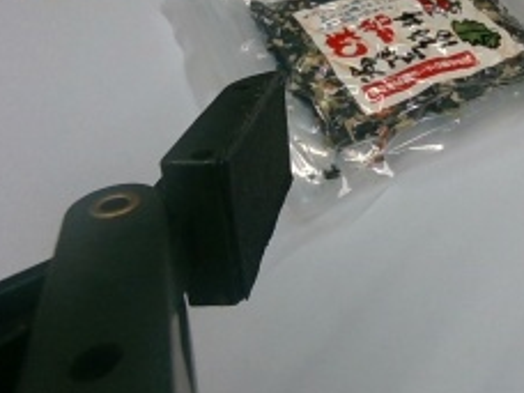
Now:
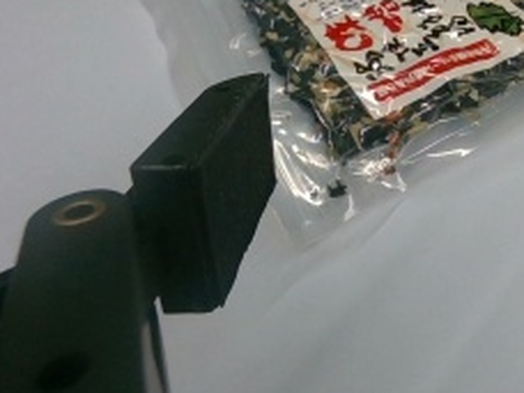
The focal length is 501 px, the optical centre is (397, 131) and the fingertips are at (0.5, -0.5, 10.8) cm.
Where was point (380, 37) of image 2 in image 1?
[374, 47]
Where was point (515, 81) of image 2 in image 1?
[492, 87]
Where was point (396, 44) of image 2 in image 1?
[387, 53]
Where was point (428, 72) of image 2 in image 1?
[415, 77]
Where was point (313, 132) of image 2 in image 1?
[312, 124]
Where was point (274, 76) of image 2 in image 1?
[286, 76]
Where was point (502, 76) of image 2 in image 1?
[480, 83]
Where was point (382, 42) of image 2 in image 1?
[375, 50]
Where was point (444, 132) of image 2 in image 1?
[427, 128]
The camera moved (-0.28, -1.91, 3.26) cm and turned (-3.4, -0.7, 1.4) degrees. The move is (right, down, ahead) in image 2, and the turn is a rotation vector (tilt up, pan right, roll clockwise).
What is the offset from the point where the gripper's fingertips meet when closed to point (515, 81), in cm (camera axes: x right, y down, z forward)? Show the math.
Same point in image 1: (492, 87)
Lens distortion: small
Corrected for the turn = (492, 87) rotated by (3.4, 0.7, -1.4) degrees = (498, 54)
Parallax in y = 54 − 81 = -27 px
Pixels from centre = 54 − 131 = -77 px
Depth = (focal length × move down − pixels from centre × move ahead) ÷ parallax = (501 × (-1.91) − (-77) × 3.26) ÷ (-27) = (-956.91 − (-251.02)) ÷ (-27) = -705.89 ÷ (-27) = 26.1 cm
Right of the camera = (x − centre x) × depth ÷ focal length = (515 − 397) × 26.1 ÷ 501 = 6.1 cm
Down from the camera = (y − centre y) × depth ÷ focal length = (81 − 131) × 26.1 ÷ 501 = -2.6 cm
From the fingertips = (right, down, depth) − fingertips = (6.1, -2.6, 26.1) − (0.5, -0.5, 10.8) = (5.6, -2.1, 15.3) cm
Between the fingers? no
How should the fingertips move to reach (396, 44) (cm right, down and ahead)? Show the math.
Same point in image 1: (387, 53)
Lens distortion: small
Corrected for the turn = (387, 53) rotated by (3.4, 0.7, -1.4) degrees = (391, 22)
Parallax in y = 22 − 44 = -22 px
Pixels from centre = 22 − 131 = -109 px
Depth = (focal length × move down − pixels from centre × move ahead) ÷ parallax = (501 × (-1.91) − (-109) × 3.26) ÷ (-22) = (-956.91 − (-355.34)) ÷ (-22) = -601.57 ÷ (-22) = 27.3 cm
Right of the camera = (x − centre x) × depth ÷ focal length = (396 − 397) × 27.3 ÷ 501 = -0.1 cm
Down from the camera = (y − centre y) × depth ÷ focal length = (44 − 131) × 27.3 ÷ 501 = -4.7 cm
From the fingertips = (right, down, depth) − fingertips = (-0.1, -4.7, 27.3) − (0.5, -0.5, 10.8) = (-0.6, -4.2, 16.5) cm
Between the fingers? no
